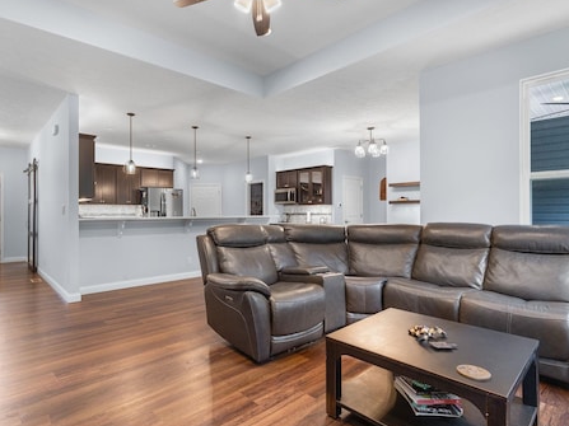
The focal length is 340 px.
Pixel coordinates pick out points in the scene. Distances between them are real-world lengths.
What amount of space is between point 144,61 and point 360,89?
8.72 feet

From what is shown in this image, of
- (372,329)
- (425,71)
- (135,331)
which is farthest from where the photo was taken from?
(425,71)

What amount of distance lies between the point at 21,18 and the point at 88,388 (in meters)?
2.93

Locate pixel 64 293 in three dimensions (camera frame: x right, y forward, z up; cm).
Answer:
(-296, 415, -108)

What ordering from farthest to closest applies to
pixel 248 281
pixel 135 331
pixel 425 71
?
1. pixel 425 71
2. pixel 135 331
3. pixel 248 281

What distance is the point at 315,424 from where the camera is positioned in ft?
6.00

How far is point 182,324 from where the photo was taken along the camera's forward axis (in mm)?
3338

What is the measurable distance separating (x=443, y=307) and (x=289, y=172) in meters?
6.33

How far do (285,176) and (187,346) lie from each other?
21.3 ft

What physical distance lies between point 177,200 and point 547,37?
7.41 m

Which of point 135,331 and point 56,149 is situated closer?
point 135,331

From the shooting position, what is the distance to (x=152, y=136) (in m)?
6.75

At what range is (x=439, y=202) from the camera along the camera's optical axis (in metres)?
4.07

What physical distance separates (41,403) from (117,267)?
3118 millimetres

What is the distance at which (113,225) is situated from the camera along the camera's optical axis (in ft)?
15.5

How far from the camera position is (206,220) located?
595 cm

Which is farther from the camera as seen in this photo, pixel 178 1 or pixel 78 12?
pixel 78 12

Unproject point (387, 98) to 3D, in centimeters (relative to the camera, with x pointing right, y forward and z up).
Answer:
(140, 494, 160)

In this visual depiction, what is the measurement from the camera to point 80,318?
3.41 metres

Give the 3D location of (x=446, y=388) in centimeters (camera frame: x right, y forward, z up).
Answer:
(67, 151, -75)

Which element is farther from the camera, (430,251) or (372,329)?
(430,251)

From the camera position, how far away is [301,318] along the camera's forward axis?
2716 millimetres

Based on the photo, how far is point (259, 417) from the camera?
185cm
